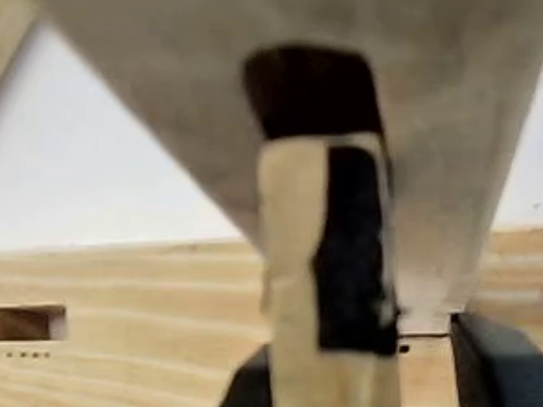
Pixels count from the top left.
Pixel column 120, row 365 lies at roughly 18.4 centimetres from the camera.
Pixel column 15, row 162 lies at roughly 25.5 centimetres from the camera.
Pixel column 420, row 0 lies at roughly 4.7 centimetres from the camera.
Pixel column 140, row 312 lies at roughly 18.3 centimetres from the camera.
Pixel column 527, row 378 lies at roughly 6.4 centimetres from the camera.
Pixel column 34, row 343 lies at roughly 20.1 centimetres from the camera.
